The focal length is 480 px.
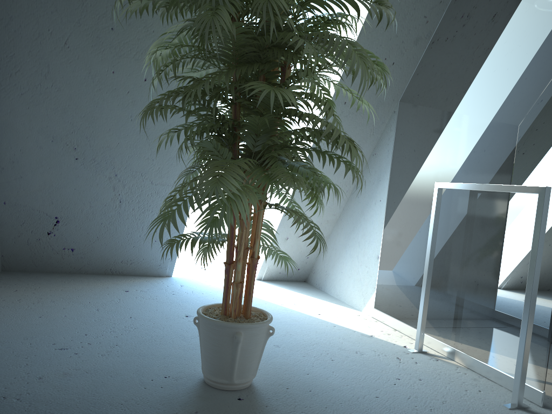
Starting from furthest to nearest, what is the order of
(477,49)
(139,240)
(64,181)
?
(139,240)
(64,181)
(477,49)

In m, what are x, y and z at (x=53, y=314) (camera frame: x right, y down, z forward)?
(-1.10, 0.53, 2.37)

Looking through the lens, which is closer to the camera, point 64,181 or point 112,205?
point 64,181

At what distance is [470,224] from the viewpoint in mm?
2322

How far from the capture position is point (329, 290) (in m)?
3.58

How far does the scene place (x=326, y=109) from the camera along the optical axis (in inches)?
62.1

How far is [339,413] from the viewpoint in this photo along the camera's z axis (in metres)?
1.64

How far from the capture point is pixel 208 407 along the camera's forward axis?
5.15 feet

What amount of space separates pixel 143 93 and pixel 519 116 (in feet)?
6.09

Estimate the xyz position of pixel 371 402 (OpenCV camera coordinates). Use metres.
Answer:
(0.35, 0.72, 1.75)

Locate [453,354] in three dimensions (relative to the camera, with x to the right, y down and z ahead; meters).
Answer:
(0.87, 0.72, 2.34)

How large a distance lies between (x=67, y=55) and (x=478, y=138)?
6.73 feet

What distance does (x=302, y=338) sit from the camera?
243 cm

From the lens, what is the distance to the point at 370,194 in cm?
317

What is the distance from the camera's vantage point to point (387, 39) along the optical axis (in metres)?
2.68

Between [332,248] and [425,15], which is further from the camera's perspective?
[332,248]

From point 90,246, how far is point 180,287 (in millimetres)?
658

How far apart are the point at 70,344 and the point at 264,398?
0.87 meters

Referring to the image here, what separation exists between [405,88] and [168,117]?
1429 mm

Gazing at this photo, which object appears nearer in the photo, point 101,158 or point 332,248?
point 101,158

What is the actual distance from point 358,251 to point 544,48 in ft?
5.45

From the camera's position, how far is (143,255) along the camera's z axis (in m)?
3.36

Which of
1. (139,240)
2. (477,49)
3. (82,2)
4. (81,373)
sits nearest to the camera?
(81,373)
